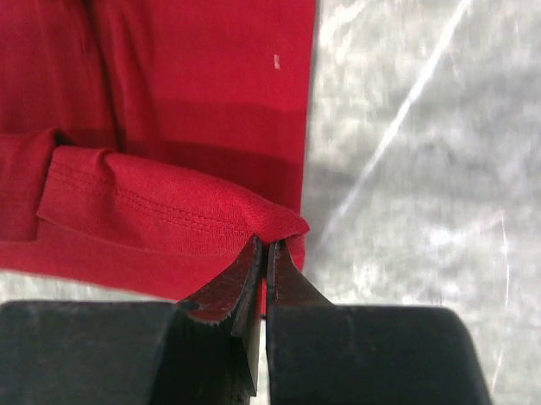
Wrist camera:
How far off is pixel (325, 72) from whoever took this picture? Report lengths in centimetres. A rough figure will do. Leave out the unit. 19
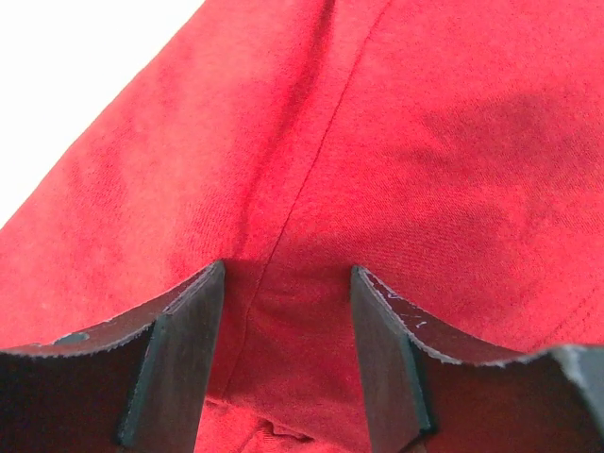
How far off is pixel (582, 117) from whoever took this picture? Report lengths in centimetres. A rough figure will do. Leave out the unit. 15
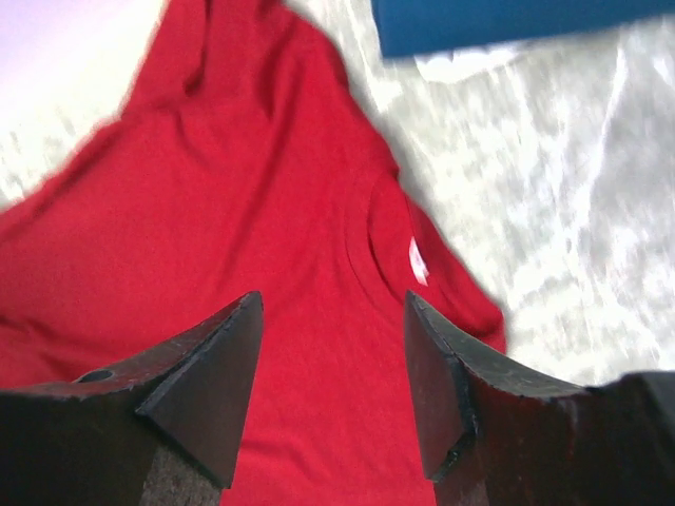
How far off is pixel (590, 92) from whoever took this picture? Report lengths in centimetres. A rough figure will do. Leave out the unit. 29
